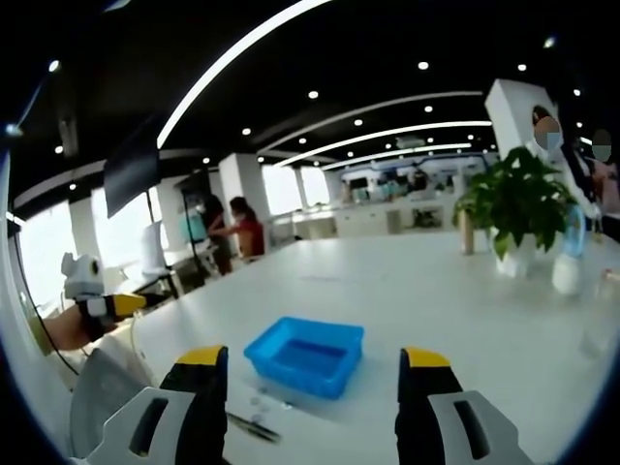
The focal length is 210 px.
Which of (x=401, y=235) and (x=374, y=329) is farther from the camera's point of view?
(x=401, y=235)

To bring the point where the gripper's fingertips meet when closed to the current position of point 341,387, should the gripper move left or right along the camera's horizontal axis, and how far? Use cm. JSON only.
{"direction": "right", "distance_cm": 3.5}

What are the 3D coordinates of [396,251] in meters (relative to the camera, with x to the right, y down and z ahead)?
(0.351, 0.013, 0.812)

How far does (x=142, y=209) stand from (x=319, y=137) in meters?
4.09

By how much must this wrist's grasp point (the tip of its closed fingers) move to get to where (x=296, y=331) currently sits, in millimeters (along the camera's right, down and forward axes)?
(-34, 98, 246)

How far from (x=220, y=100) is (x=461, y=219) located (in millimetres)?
2942

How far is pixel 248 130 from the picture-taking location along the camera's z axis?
308.8 centimetres

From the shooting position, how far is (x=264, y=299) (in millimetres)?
609

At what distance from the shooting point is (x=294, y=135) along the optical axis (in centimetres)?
362.0

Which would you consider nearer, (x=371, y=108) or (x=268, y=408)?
(x=268, y=408)

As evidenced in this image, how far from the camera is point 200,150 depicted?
3166 millimetres

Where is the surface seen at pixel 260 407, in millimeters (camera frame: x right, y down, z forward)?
(-77, 234, 229)

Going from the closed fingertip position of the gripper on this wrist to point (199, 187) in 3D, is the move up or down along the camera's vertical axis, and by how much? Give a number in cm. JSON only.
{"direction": "up", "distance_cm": 63.2}

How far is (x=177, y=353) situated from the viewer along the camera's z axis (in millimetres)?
368

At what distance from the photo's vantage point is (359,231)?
2.73 m

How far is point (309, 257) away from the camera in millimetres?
989

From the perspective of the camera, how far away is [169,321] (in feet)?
1.75

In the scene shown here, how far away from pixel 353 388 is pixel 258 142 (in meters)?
4.35

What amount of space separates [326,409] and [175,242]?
4415mm

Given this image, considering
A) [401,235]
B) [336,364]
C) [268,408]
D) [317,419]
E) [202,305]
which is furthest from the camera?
[401,235]

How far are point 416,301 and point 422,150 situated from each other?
541.8 centimetres

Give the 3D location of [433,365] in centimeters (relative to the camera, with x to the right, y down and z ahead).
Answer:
(5.5, 5.3, 7.0)

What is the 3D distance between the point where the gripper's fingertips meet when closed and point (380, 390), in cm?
19.4

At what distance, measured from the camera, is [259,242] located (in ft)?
6.02

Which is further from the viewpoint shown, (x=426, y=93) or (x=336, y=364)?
(x=426, y=93)

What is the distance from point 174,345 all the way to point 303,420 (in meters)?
0.40

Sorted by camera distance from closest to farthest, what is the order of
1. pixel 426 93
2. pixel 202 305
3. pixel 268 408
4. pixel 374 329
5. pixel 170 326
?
pixel 268 408 < pixel 374 329 < pixel 170 326 < pixel 202 305 < pixel 426 93
